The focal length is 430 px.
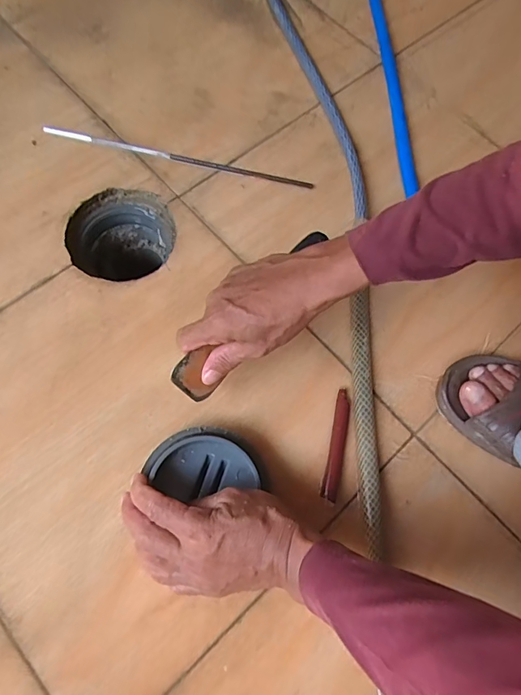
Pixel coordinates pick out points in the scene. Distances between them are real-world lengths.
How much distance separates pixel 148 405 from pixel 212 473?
10.0 centimetres

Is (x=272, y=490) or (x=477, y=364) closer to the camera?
(x=272, y=490)

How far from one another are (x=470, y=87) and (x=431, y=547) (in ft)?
2.199

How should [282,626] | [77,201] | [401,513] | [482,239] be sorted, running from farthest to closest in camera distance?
[77,201], [401,513], [282,626], [482,239]

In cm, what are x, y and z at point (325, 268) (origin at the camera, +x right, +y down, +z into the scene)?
(5.2, -6.3, 34.8)

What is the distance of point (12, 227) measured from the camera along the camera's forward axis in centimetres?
51.8

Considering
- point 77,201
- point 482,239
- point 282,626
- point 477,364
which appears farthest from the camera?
point 77,201

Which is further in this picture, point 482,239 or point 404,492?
point 404,492

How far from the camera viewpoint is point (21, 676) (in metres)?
0.367

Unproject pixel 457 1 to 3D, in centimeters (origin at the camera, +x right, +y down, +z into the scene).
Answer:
(33.1, -57.9, 73.0)

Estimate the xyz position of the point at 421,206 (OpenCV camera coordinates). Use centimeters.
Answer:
(12.0, -10.6, 32.5)

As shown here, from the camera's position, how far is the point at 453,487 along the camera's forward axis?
445 millimetres

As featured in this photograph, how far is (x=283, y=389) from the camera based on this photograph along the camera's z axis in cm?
47.3

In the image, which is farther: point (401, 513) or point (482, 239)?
point (401, 513)

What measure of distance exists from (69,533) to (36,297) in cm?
25.3

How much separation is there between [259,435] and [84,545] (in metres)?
0.193

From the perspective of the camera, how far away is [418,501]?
1.432ft

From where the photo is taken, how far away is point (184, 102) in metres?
0.601

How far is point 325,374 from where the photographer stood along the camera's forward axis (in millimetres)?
479

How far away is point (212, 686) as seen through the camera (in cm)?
37.2

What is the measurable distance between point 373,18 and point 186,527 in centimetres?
74.3

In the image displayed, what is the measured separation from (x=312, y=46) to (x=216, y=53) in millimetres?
153

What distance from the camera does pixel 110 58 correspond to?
62.1 centimetres
